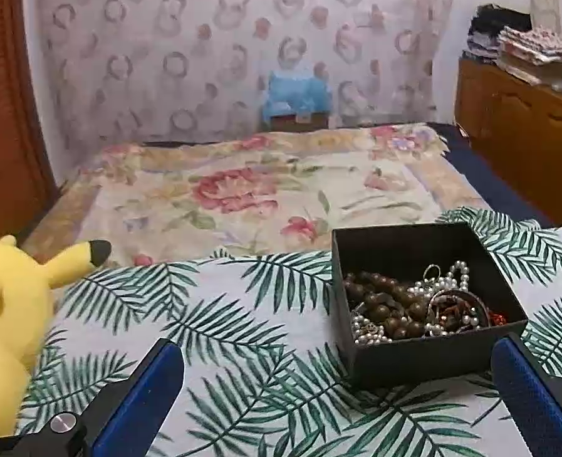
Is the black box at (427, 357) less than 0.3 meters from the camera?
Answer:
yes
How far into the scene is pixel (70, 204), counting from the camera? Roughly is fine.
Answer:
107 centimeters, roughly.
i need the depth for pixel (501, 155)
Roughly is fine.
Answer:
It's roughly 174 centimeters from the lens.
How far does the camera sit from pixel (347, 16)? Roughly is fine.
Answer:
184 centimeters from the camera.
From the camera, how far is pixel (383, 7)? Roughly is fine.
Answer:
The depth is 180 centimeters.
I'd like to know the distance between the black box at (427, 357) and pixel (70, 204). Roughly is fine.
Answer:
I'd say 113 centimeters.
